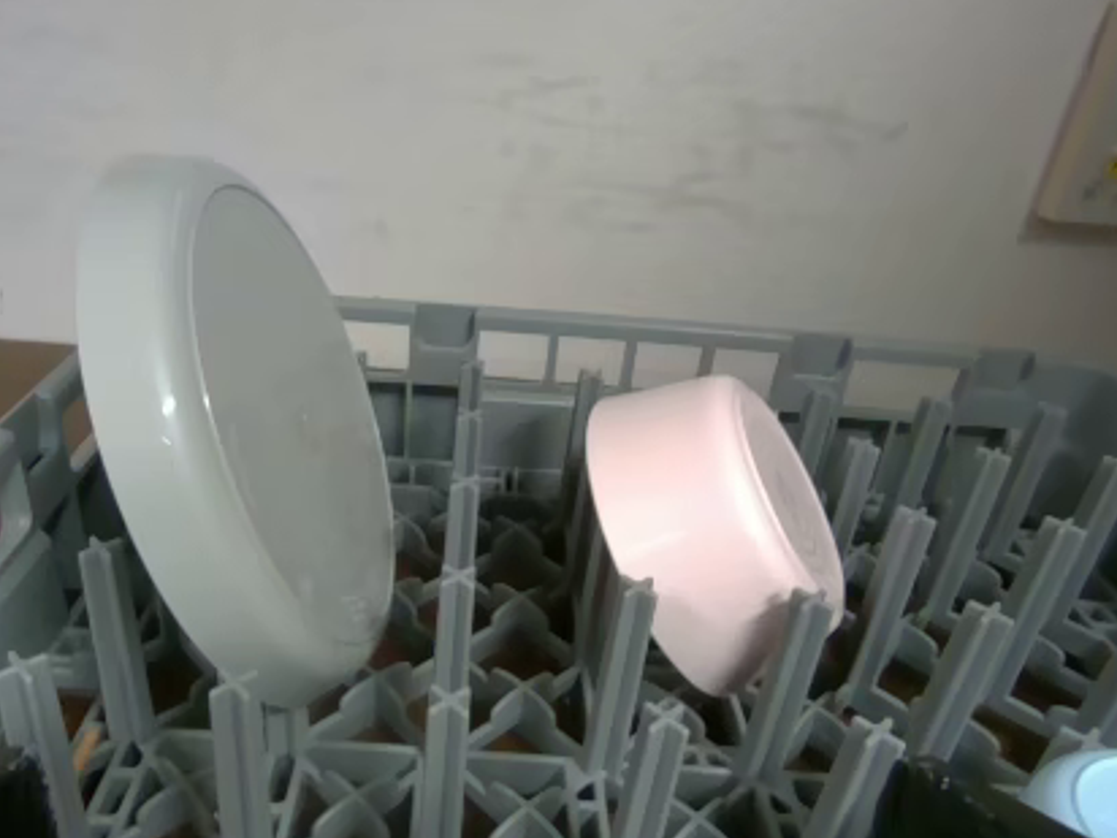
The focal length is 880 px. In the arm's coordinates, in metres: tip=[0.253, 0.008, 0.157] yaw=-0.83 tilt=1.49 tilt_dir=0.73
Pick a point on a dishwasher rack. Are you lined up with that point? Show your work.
Dishwasher rack: at (519, 806)
Going straight down, the gripper lands: below the image
Offset right in the image: about 0.024 m
Offset up in the image: about 0.121 m
Image right, in the arm's axes = (cos(yaw), sin(yaw)) = (cos(-0.83), sin(-0.83)) = (0.675, -0.738)
Image up, in the arm's axes = (-sin(yaw), cos(yaw)) = (0.738, 0.675)
Move = offset right * image right + offset up * image up = 0.024 * (0.675, -0.738) + 0.121 * (0.738, 0.675) = (0.105, 0.064) m
New position = tip + move = (0.253, 0.008) + (0.105, 0.064) = (0.358, 0.072) m
Distance to move = sqrt(0.105^2 + 0.064^2) = 0.123 m
Lined up (within 0.02 m)? 0.123 >= 0.02, so no
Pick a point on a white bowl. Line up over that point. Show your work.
White bowl: at (706, 494)
Going straight down, the gripper lands: below the image
Offset right in the image: about 0.077 m
Offset up in the image: about 0.172 m
Image right, in the arm's axes = (cos(yaw), sin(yaw)) = (cos(-0.83), sin(-0.83)) = (0.675, -0.738)
Image up, in the arm's axes = (-sin(yaw), cos(yaw)) = (0.738, 0.675)
Move = offset right * image right + offset up * image up = 0.077 * (0.675, -0.738) + 0.172 * (0.738, 0.675) = (0.179, 0.059) m
New position = tip + move = (0.253, 0.008) + (0.179, 0.059) = (0.432, 0.067) m
Distance to move = sqrt(0.179^2 + 0.059^2) = 0.188 m
Lined up before the move (within 0.02 m)? 0.188 >= 0.02, so no
